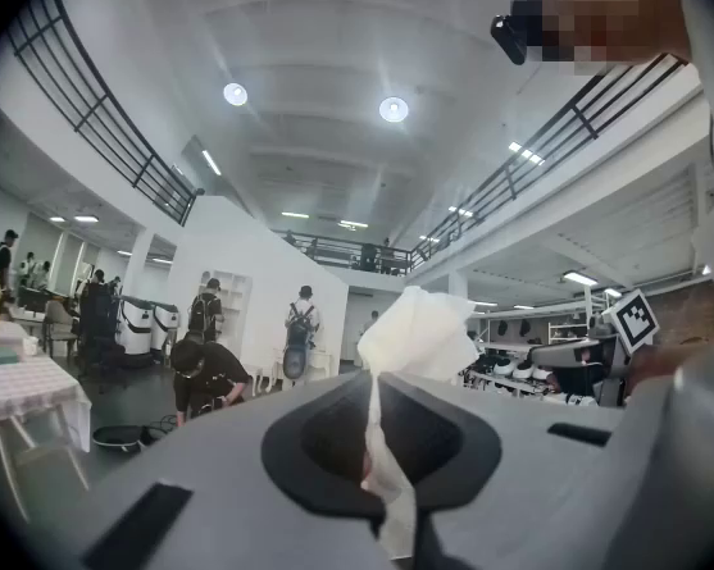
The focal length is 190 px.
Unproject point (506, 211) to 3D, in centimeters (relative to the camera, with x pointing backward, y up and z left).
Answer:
(-194.6, 93.6, -189.6)

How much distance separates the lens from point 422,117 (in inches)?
148.54

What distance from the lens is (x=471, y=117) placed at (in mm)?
3449

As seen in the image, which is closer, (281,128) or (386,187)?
(281,128)

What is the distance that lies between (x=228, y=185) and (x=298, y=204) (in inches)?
113.09

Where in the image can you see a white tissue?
[413,332]

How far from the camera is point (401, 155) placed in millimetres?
4988

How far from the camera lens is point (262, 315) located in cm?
354.4

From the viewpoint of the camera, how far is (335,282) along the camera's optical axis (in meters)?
3.963

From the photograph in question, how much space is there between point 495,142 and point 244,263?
7.143 meters

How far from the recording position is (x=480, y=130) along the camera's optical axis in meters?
3.706

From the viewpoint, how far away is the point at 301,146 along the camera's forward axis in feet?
16.378

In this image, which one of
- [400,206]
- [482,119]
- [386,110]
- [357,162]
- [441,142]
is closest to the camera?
[386,110]

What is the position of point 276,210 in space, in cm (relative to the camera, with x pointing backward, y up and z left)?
(-808.5, 330.3, 365.8)

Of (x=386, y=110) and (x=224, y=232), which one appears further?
(x=224, y=232)

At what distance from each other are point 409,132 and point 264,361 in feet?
21.176

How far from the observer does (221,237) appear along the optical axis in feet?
11.687

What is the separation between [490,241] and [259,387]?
13.953 feet
